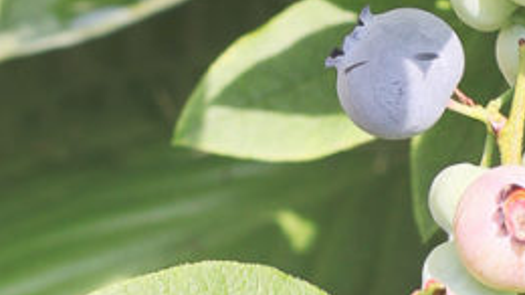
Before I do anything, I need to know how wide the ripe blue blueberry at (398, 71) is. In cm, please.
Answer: 1.4 cm
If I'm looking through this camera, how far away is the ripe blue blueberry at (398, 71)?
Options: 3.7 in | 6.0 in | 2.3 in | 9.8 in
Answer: 9.8 in
